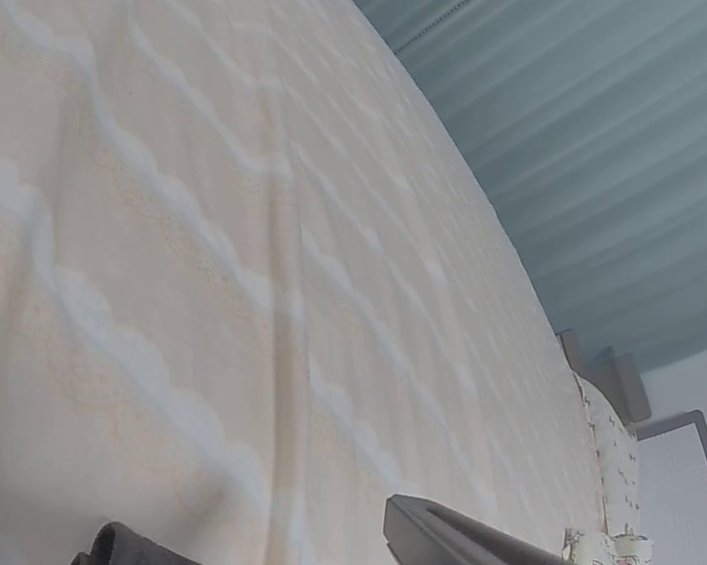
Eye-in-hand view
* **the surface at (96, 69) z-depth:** 6.2 in
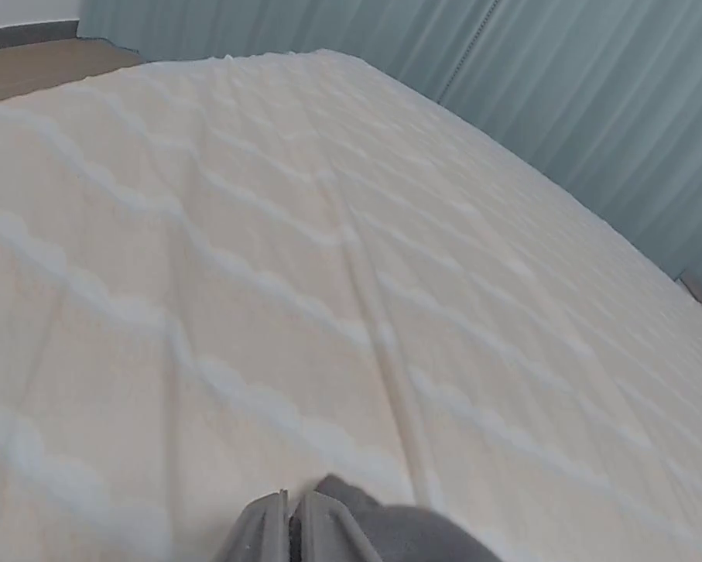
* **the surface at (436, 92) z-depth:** 54.8 in
